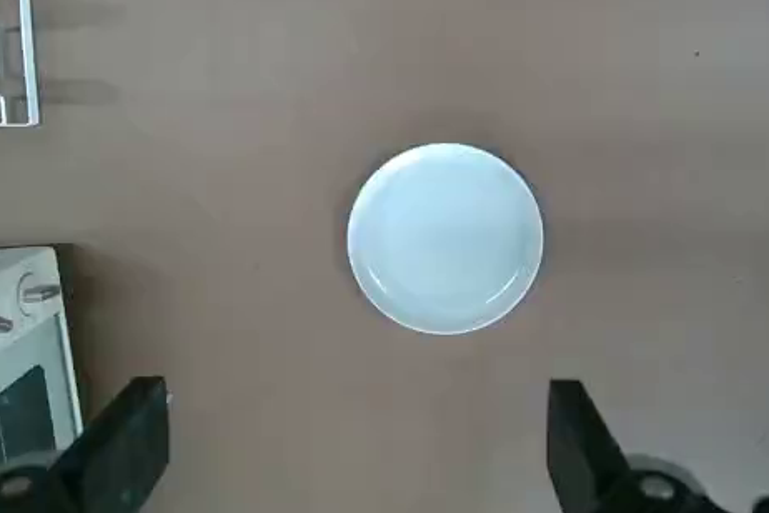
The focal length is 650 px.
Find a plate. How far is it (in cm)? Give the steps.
Location: (446, 232)
Opposite edges: (348, 239), (541, 239)
Span in pixels = 541 - 348 = 193 px
Physical span: about 18.3 cm
Distance from the camera = focal length * physical span / span in pixels = 650 * 18.3 / 193 = 61.6 cm
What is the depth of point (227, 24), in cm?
60.4
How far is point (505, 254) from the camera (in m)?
0.620
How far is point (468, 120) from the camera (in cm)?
61.2
